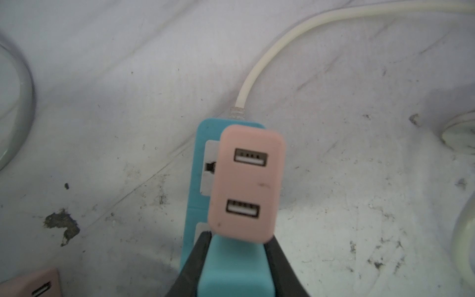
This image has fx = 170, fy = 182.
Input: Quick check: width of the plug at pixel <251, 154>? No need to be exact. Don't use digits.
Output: Twenty-five millimetres
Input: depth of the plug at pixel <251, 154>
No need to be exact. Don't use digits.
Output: Sixty-five millimetres
